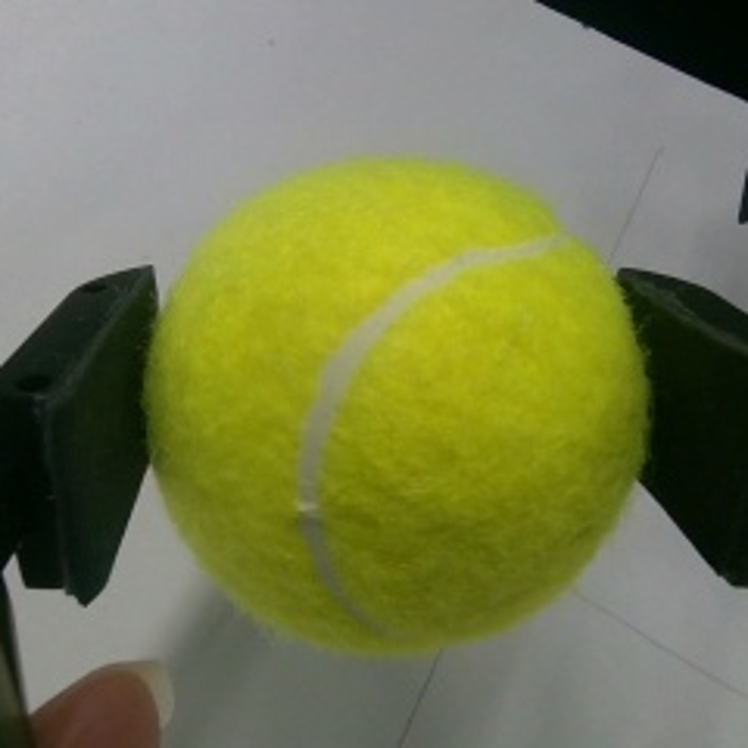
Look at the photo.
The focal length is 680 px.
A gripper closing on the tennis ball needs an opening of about 2.6 inches.
